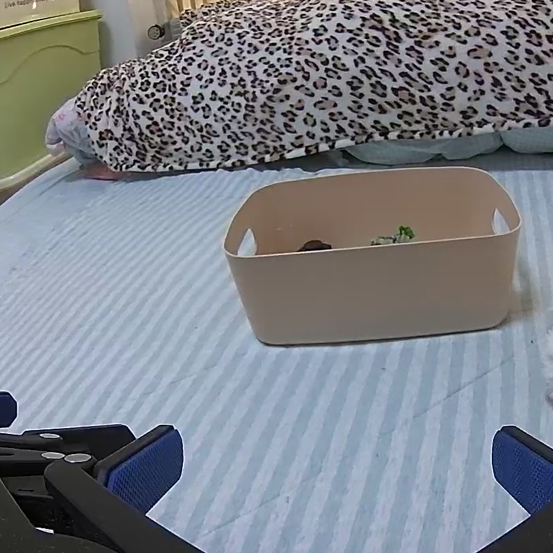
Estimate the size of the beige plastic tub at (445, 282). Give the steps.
True size ~ 26.9 cm
Edge pixels: (229, 266), (516, 244)
Size in the image = sqrt((516 - 229)**2 + (266 - 244)**2) = 288 px
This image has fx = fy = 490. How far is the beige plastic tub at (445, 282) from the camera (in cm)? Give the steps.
Distance from the camera = focal length * true size / size in the image = 490 * 26.9 / 288 = 45.8 cm
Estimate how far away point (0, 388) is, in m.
0.48
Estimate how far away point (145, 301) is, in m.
0.59
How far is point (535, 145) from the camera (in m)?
0.85
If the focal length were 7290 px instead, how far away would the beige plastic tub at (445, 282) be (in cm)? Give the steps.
Distance from the camera = focal length * true size / size in the image = 7290 * 26.9 / 288 = 680.9 cm
